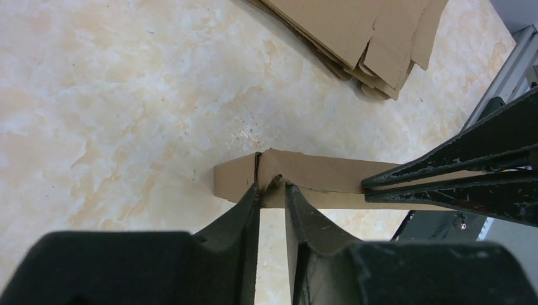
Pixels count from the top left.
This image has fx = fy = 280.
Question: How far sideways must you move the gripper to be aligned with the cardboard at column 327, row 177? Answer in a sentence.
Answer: The side-to-side move that centers the gripper on the cardboard at column 327, row 177 is 3.2 cm right.

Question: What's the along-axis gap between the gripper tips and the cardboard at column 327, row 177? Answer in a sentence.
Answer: Only counting the approach direction, the cardboard at column 327, row 177 is forward of the fingertip plane by 1.1 cm.

